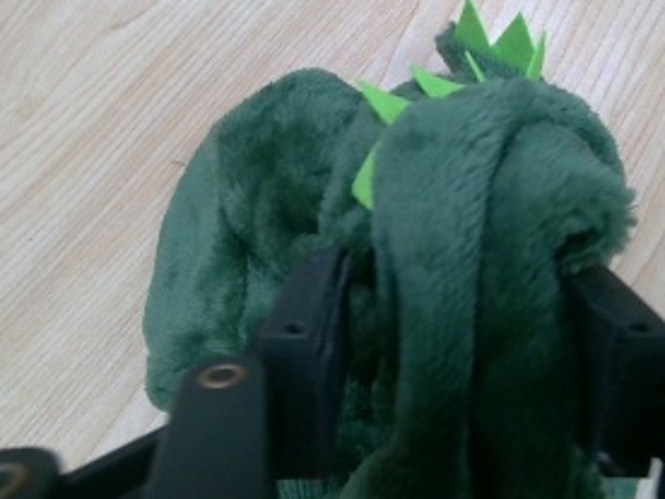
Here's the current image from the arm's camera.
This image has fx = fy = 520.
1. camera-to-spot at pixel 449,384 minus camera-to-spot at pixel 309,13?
-12.7 centimeters
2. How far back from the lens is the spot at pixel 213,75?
20.7 centimeters
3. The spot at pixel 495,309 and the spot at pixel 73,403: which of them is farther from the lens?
The spot at pixel 73,403
